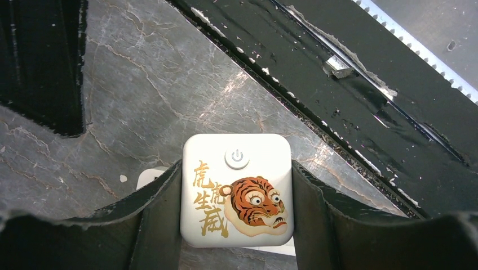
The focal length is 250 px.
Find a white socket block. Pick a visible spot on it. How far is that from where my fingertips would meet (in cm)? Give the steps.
Where the fingertips would meet: at (239, 166), depth ≈ 14.9 cm
White socket block: at (236, 196), depth ≈ 11.9 cm
Forward = object depth − fingertip depth = 11.9 − 14.9 = -3.0 cm
Right of the fingertips ≈ -0.1 cm
Down from the fingertips ≈ 1.1 cm
Total distance = √(forward² + right² + down²) = √((-3.0)² + (-0.1)² + 1.1²) = 3.2 cm
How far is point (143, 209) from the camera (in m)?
0.079
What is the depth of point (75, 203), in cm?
21.8
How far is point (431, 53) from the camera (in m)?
0.238
